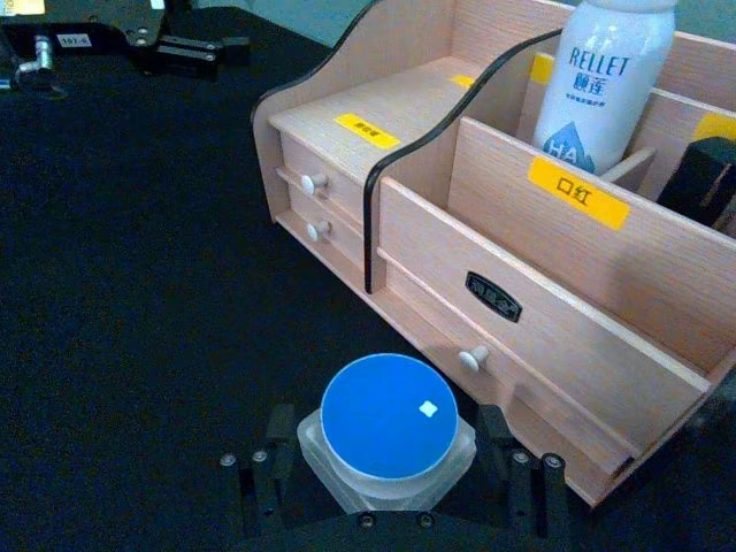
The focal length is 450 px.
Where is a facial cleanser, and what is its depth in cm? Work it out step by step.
Location: (604, 81)
Edge pixels: (555, 65), (651, 91)
Size in pixels = √((651 - 555)² + (91 - 65)²) = 99 px
Actual size ≈ 4.3 cm
Depth = focal length × actual size / size in pixels = 450 × 4.3 / 99 = 19.5 cm
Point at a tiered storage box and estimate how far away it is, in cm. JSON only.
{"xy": [506, 230], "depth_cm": 25.3}
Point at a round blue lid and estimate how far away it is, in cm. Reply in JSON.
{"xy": [390, 420], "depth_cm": 17.4}
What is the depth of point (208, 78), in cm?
31.0
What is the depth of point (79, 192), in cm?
37.8
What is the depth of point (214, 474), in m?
0.217
